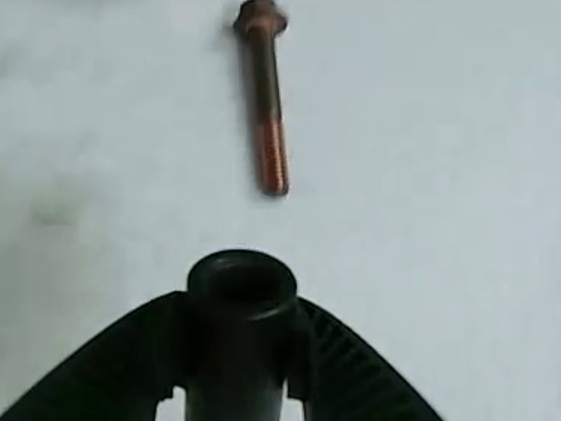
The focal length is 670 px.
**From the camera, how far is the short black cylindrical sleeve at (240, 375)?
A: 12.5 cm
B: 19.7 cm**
A: 12.5 cm

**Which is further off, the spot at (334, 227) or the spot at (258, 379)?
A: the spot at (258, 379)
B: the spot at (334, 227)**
B: the spot at (334, 227)

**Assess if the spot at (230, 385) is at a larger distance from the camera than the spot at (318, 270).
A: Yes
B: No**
B: No

